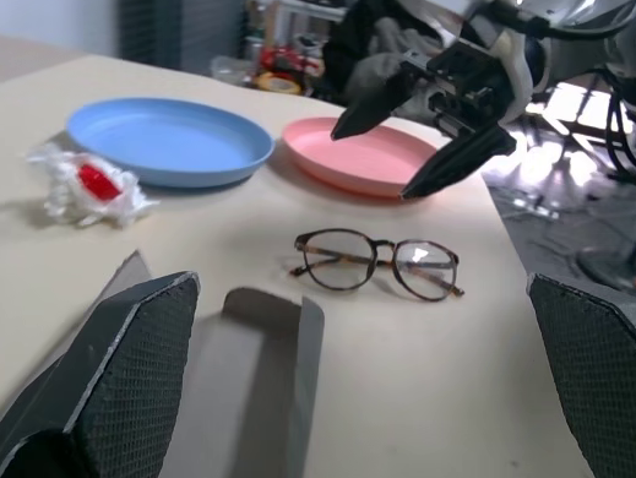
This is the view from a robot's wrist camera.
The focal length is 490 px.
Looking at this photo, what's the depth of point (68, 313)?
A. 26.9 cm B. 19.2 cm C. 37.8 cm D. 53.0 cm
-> A
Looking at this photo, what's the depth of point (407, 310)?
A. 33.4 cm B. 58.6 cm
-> A
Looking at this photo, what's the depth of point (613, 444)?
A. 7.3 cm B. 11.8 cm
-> A
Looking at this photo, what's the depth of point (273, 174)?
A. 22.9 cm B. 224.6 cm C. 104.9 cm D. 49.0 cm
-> D
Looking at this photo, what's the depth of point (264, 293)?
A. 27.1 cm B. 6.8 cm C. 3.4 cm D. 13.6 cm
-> A
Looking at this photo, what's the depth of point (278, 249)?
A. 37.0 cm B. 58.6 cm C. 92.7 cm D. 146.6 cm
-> A
